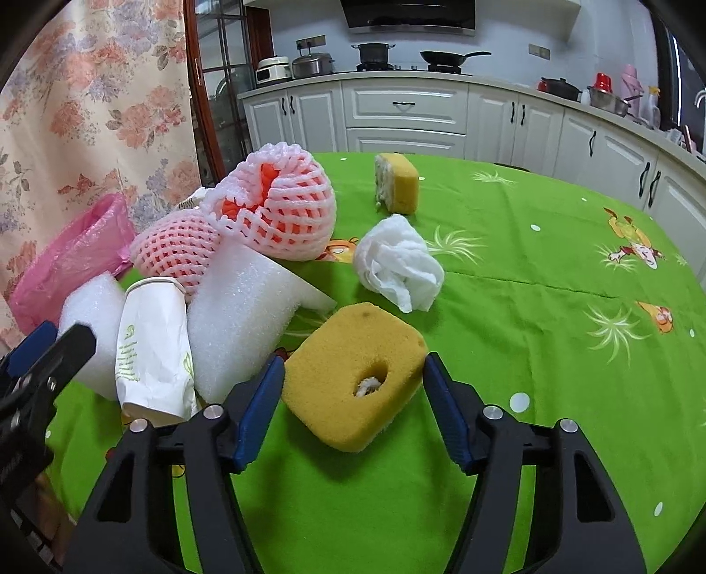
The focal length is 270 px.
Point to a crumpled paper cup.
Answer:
(152, 345)

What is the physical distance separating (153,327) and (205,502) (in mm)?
117

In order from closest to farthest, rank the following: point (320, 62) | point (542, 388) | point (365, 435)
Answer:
point (365, 435) → point (542, 388) → point (320, 62)

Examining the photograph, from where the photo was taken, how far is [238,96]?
1441 mm

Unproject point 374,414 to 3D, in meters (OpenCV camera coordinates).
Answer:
(0.008, 0.050, 0.103)

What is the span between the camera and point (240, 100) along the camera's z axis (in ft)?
5.059

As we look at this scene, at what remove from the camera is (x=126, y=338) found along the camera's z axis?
11.6 centimetres

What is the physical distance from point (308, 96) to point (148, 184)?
135.4 centimetres

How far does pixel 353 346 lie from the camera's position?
123 millimetres

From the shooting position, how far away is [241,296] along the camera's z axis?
0.127 meters

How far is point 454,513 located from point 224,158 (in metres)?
2.330

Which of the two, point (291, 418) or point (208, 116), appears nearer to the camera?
point (291, 418)

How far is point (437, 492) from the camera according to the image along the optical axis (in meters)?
0.096

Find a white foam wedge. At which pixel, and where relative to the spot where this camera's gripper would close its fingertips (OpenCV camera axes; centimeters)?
(238, 318), offset (-5.8, -2.4, -0.5)

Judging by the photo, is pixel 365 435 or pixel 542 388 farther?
pixel 542 388

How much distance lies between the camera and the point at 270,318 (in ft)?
0.436

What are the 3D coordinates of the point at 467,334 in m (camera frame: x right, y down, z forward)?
(0.069, 0.026, 0.156)

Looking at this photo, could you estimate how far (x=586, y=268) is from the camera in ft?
0.613

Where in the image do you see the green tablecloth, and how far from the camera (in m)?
(552,353), 0.135 m

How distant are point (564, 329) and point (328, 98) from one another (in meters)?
1.751
